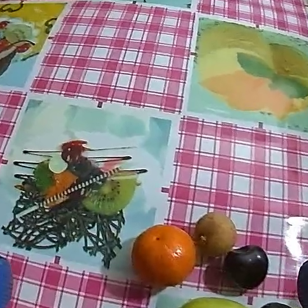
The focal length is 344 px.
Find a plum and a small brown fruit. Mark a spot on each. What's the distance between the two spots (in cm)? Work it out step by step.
Plum: at (245, 266), depth: about 18.9 cm
Small brown fruit: at (214, 234), depth: about 19.5 cm
Gap across the image: about 2.6 cm
Depth gap = 19.5 - 18.9 = 0.6 cm
Straight-line distance = sqrt(gap across the image^2 + depth gap^2) = sqrt(2.6^2 + 0.6^2) = 2.7 cm
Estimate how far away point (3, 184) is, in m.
0.23
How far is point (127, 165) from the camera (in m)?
0.24
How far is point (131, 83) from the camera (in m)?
0.27
